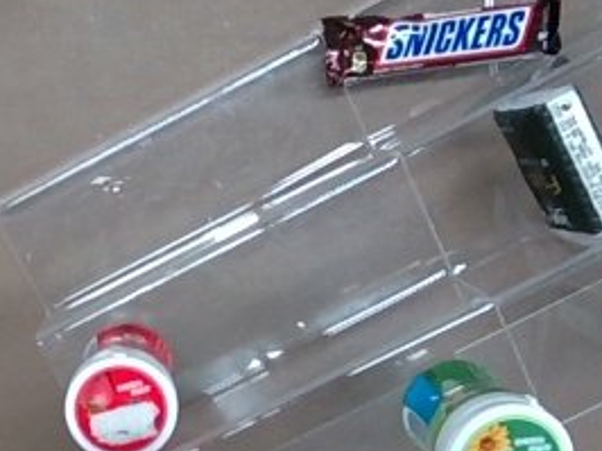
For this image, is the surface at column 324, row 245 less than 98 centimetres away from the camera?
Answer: Yes
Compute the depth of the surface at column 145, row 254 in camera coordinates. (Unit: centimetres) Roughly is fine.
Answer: Looks like 56 centimetres.
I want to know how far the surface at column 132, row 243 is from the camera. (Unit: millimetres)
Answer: 561 millimetres or so.
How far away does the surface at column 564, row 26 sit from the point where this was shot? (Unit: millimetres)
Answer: The surface at column 564, row 26 sits about 583 millimetres away.
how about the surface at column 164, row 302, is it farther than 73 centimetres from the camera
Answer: No
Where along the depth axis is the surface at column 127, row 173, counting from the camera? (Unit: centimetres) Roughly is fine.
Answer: Depth: 55 centimetres.
